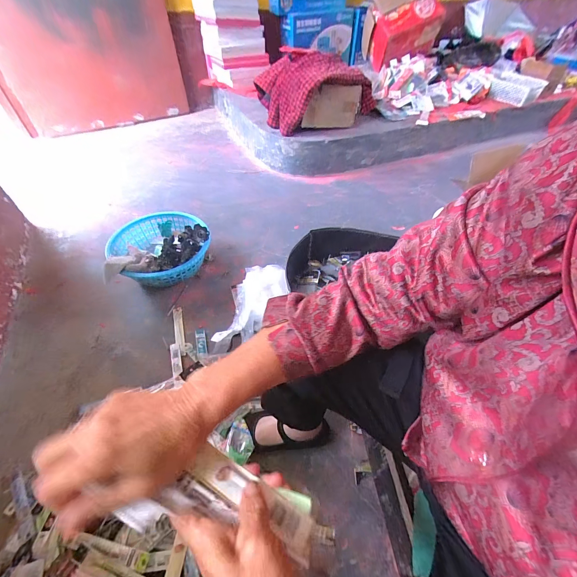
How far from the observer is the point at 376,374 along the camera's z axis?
351 millimetres

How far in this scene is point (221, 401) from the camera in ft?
0.786

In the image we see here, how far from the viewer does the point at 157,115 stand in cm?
196.8

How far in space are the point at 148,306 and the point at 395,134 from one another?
1490mm

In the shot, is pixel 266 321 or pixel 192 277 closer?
pixel 266 321

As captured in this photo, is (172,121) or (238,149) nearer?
(238,149)

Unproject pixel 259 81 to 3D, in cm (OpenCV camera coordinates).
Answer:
(-14.2, -101.8, 143.7)

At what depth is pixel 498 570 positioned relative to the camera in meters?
0.189

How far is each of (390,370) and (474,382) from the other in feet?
0.452

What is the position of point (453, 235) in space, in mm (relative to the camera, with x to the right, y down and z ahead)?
(130, -41, 225)

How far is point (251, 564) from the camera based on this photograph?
0.186 m

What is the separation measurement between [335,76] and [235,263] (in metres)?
1.035

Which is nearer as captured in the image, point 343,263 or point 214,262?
point 343,263

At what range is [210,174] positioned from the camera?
1503 millimetres

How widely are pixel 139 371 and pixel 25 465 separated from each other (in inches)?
11.28

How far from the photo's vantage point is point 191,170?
5.154ft

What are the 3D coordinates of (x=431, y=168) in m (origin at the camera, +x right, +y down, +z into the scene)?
(0.797, -0.670, 1.610)

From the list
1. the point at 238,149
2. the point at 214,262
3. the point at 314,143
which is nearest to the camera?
the point at 214,262

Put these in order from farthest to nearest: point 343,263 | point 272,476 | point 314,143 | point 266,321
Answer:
1. point 314,143
2. point 343,263
3. point 266,321
4. point 272,476

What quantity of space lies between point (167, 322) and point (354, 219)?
2.848 feet

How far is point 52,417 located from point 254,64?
2.354m

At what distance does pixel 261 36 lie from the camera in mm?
2110

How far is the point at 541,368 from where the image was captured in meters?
0.180
